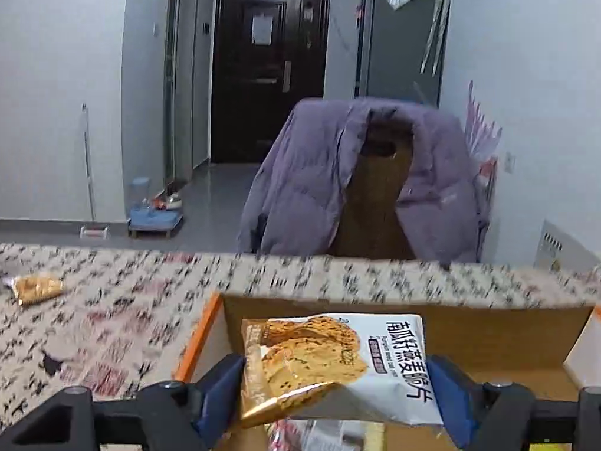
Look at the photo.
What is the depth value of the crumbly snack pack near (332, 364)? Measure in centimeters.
14.3 centimeters
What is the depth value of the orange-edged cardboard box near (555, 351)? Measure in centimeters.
36.5 centimeters
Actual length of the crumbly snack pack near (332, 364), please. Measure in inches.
2.3 inches
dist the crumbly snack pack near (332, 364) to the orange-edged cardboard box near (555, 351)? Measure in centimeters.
30.5 centimeters
